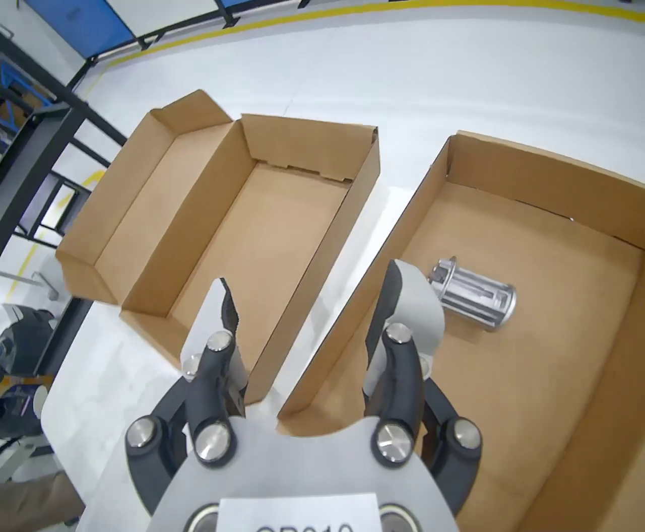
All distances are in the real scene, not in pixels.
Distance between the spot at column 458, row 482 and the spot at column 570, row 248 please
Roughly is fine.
0.28 metres
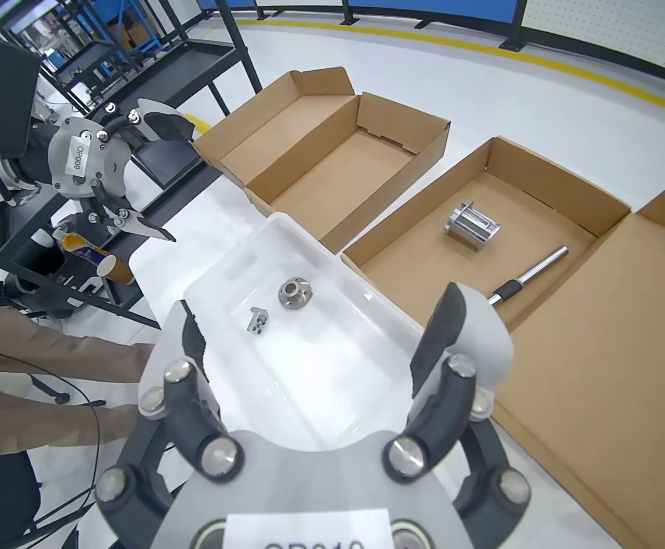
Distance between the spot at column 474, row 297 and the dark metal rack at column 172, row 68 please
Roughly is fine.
0.96 metres
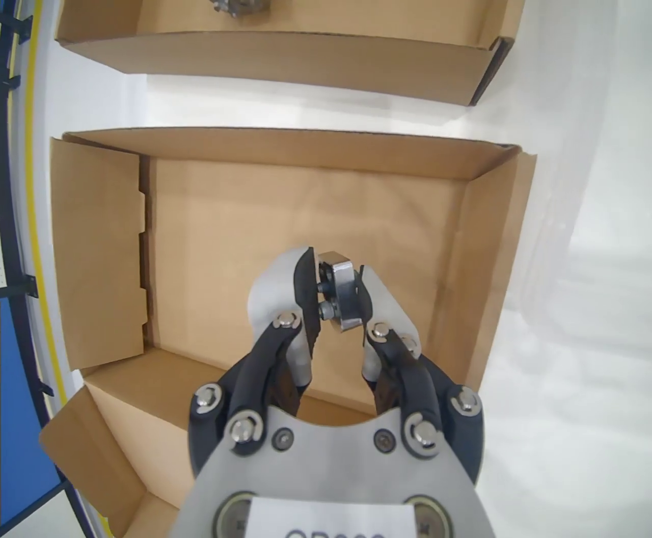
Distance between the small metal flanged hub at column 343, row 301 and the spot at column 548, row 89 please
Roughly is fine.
0.19 metres
